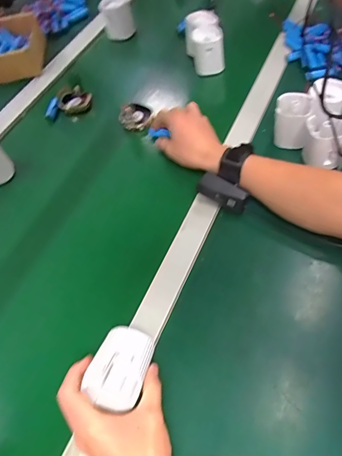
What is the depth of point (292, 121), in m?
0.534
